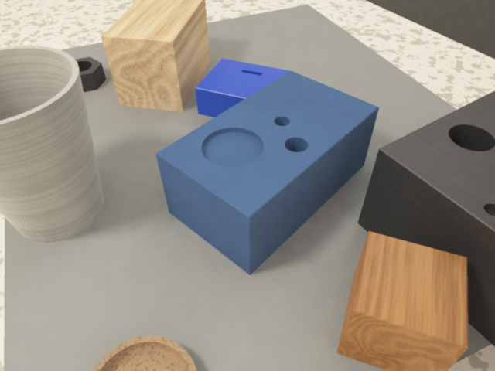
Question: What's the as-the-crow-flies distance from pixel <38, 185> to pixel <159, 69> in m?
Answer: 0.146

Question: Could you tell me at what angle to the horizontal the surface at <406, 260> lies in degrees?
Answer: 0

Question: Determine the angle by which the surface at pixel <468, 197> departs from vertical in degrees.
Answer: 90

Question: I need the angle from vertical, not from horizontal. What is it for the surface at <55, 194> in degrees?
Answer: 7

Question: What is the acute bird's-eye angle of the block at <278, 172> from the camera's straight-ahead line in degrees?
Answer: 43

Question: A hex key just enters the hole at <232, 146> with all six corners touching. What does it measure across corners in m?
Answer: 0.035

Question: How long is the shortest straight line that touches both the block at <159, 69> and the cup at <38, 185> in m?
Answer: 0.083

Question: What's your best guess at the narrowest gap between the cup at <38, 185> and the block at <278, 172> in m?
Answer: 0.037

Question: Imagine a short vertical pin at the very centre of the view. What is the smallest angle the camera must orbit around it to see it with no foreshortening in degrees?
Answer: 45

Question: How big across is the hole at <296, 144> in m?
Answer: 0.013

